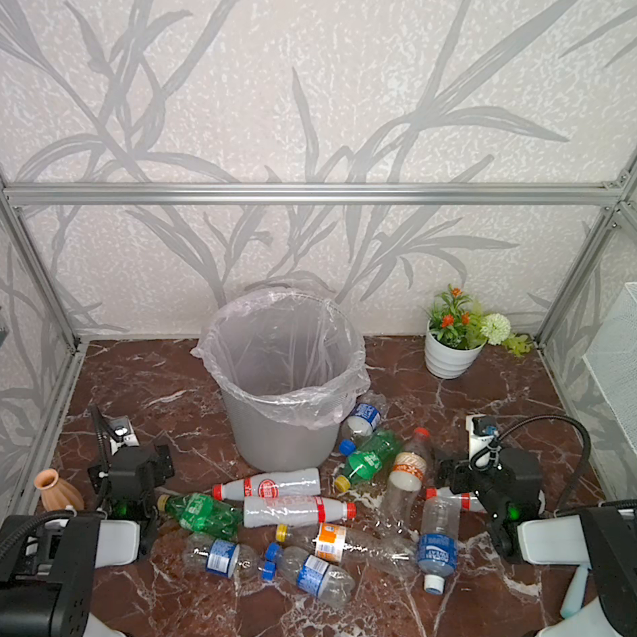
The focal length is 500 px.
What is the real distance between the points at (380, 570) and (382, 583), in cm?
2.2
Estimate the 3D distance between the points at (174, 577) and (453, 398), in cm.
69.5
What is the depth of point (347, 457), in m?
0.98
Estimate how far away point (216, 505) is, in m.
0.93
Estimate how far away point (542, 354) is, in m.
1.25
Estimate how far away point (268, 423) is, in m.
0.79
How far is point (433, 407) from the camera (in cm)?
110.2
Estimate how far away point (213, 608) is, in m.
0.83
